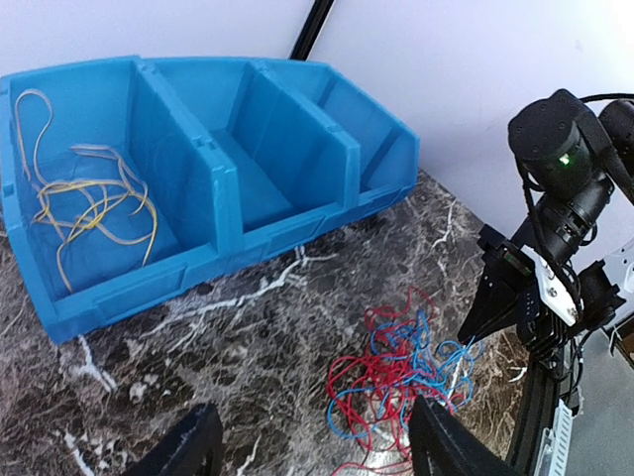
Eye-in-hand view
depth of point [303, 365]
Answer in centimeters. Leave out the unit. 28.5
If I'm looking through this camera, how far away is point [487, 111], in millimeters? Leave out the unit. 578
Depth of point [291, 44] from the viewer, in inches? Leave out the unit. 28.1
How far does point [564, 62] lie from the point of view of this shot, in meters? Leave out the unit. 0.442
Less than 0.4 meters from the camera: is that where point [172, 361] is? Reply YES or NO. YES
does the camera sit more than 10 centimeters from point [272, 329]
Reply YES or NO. YES
